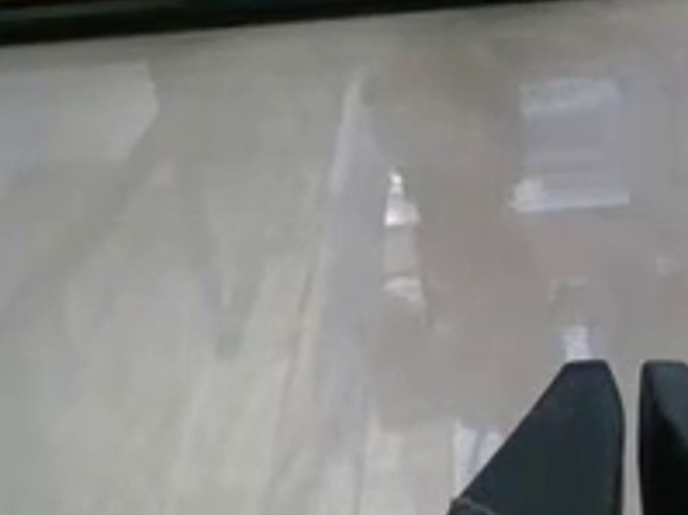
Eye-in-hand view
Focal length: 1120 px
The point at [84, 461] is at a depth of 0.368 m.
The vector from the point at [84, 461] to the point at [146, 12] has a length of 0.441 m.
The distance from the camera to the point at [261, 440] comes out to 0.362 m.
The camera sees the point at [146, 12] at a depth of 0.747 m.
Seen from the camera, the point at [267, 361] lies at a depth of 0.400 m.
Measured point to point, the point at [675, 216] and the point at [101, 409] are 0.230 m apart.
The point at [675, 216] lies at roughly 0.444 m from the camera.
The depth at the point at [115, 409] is 0.389 m.
